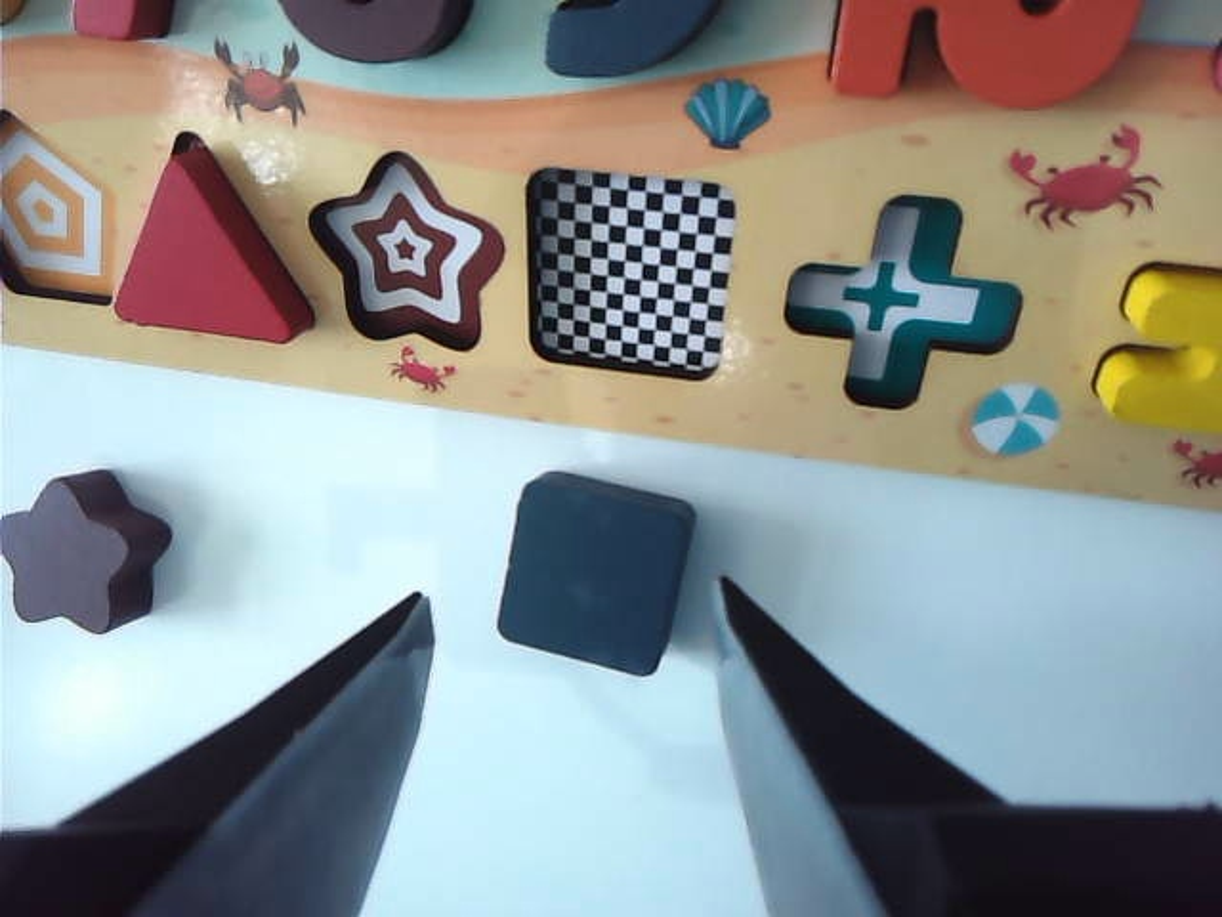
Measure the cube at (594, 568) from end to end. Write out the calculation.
True size ≈ 3.4 cm
Opposite edges: (573, 658), (614, 484)
Apparent size = √((614 − 573)² + (658 − 484)²) = 179 px
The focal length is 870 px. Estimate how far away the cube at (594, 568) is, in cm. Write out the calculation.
Depth = focal length × true size ÷ apparent size = 870 × 3.4 ÷ 179 = 16.5 cm
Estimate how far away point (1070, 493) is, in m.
0.150
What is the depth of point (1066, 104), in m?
0.119
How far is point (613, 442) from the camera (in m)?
0.164
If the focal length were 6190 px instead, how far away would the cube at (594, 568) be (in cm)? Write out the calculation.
Depth = focal length × true size ÷ apparent size = 6190 × 3.4 ÷ 179 = 117.6 cm
